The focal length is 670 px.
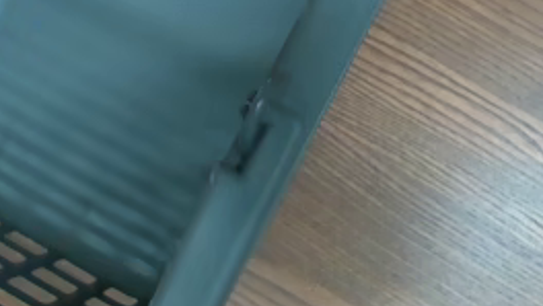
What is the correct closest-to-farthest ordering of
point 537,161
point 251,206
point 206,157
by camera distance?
point 251,206, point 537,161, point 206,157

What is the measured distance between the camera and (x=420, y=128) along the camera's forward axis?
1.395 feet

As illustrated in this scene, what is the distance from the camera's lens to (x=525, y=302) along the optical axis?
408 mm

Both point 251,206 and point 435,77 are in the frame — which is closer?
point 251,206

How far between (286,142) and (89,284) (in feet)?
1.02

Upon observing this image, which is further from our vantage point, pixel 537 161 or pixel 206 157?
pixel 206 157

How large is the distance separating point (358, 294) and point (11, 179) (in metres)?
0.25

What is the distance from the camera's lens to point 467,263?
1.363ft

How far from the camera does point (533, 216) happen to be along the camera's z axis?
1.345 feet

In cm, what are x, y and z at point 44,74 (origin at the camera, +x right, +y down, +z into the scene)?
(-15.5, -5.3, 46.8)

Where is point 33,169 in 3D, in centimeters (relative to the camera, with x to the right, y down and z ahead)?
(-16.2, 1.2, 46.6)

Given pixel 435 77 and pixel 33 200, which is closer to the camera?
pixel 435 77

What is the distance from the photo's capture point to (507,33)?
1.375 feet

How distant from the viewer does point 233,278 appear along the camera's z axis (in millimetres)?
151

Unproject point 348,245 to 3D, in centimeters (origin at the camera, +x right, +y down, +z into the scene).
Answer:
(5.0, 6.0, 42.9)

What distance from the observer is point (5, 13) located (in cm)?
47.5

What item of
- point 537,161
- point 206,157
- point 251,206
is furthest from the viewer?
point 206,157

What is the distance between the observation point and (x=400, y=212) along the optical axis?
42.5 centimetres

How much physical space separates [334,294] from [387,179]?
82 mm

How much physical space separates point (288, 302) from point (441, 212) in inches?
4.51

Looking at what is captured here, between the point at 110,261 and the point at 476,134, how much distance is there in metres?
0.25

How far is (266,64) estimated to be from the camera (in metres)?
0.44

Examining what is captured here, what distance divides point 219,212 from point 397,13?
0.31 m
